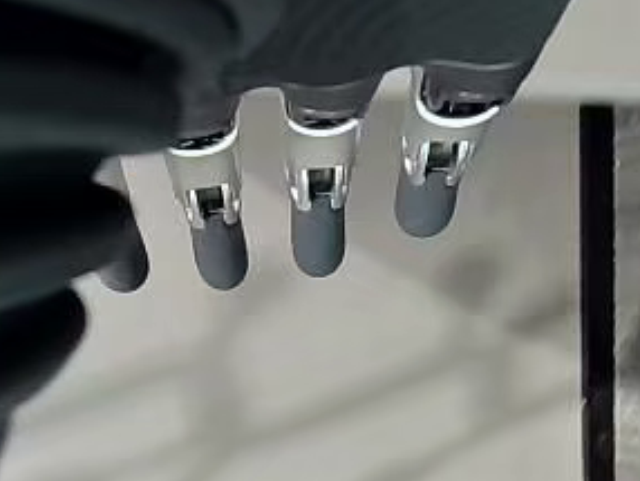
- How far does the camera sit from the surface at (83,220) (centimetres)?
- roughly 7.0 cm
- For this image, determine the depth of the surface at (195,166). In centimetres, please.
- roughly 18.0 cm
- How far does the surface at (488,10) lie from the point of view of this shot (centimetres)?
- roughly 8.8 cm
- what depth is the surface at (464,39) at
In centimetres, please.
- roughly 9.4 cm
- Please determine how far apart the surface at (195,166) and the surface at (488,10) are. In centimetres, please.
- roughly 10.6 cm
